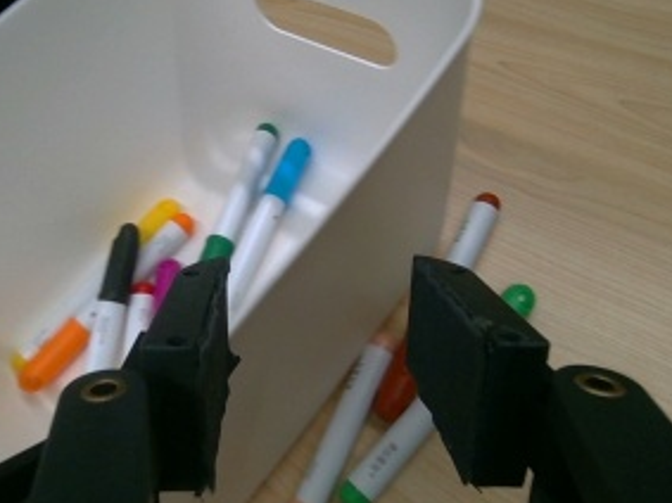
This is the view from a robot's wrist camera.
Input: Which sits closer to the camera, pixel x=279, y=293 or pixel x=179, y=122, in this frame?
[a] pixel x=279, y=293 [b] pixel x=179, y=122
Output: [a]
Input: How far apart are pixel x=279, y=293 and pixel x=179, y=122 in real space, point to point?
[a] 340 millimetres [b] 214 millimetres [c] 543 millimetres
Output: [b]
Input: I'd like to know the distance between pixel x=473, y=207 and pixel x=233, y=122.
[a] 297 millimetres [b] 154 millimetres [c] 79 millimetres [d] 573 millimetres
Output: [b]
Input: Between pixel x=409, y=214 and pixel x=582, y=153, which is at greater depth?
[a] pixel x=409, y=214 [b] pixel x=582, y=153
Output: [b]
